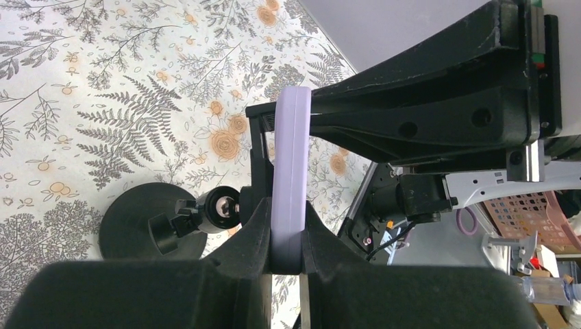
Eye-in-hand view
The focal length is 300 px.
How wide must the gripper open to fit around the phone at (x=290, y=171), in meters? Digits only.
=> 0.012
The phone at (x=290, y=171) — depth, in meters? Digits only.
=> 0.105
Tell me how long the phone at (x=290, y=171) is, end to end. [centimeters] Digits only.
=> 6.8
